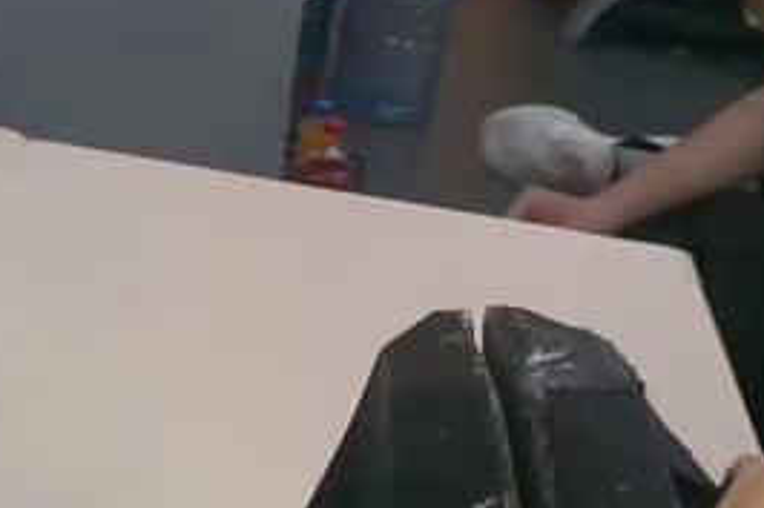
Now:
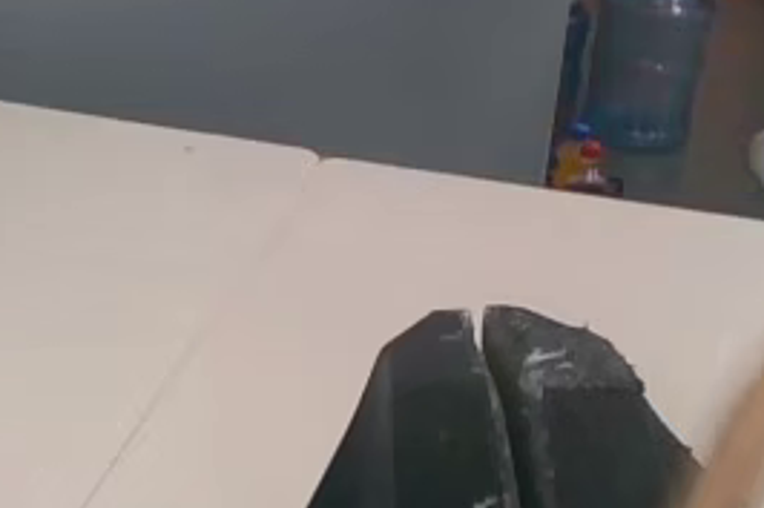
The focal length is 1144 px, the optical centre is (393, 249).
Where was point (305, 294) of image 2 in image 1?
out of view
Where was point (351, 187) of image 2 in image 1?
[58, 173]
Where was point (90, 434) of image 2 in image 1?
out of view
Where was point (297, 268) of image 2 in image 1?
out of view
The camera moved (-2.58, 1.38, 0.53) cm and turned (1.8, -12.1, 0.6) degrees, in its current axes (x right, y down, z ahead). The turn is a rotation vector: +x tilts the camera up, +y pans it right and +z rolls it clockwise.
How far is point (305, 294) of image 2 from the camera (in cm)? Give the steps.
Same point in image 1: out of view, so can't triangulate
Depth: about 53.5 cm
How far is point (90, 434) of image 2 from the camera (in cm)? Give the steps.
Same point in image 1: out of view, so can't triangulate
Depth: about 43.6 cm
